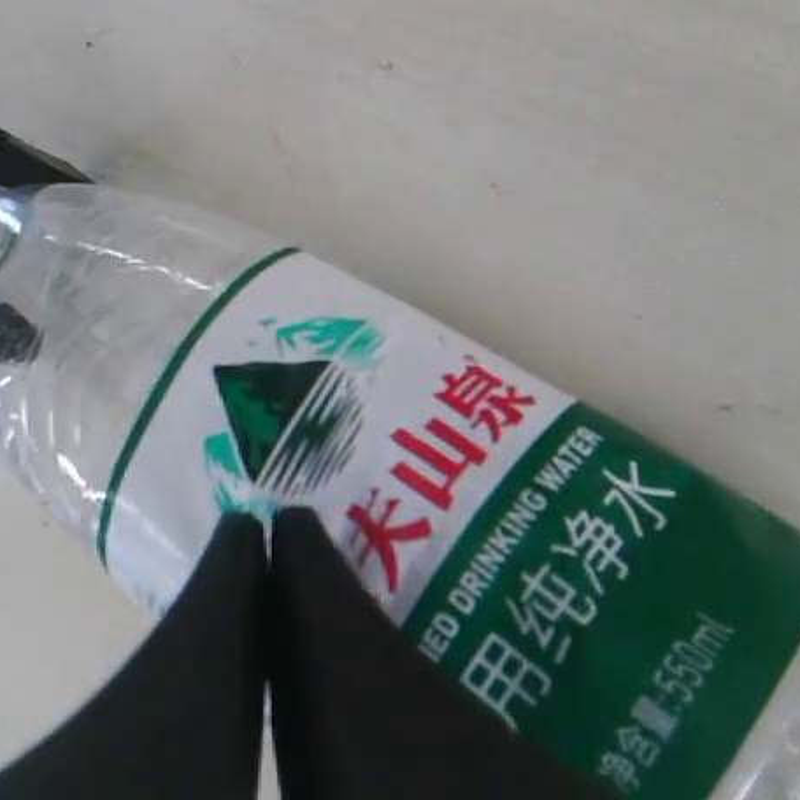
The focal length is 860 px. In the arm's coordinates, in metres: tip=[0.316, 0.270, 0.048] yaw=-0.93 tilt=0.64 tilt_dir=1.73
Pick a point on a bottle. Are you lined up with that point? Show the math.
Bottle: at (595, 555)
Spot straight below the gripper: (419, 491)
Gap right in the picture ≈ 0.042 m
Gap up in the picture ≈ 0.009 m (measured in the arm's xy plane; from this camera angle, the point appears below the landing spot)
Picture right, in the arm's axes = (cos(yaw), sin(yaw)) = (cos(-0.93), sin(-0.93)) = (0.598, -0.802)
Picture up, in the arm's axes = (-sin(yaw), cos(yaw)) = (0.802, 0.598)
Move = gap right × picture right + gap up × picture up = 0.042 × (0.598, -0.802) + 0.009 × (0.802, 0.598) = (0.032, -0.028) m
New position = tip + move = (0.316, 0.270) + (0.032, -0.028) = (0.348, 0.242) m
Length of the move = √(0.032² + (-0.028)²) = 0.043 m
Lined up (within 0.02 m)? 0.043 ≥ 0.02, so no
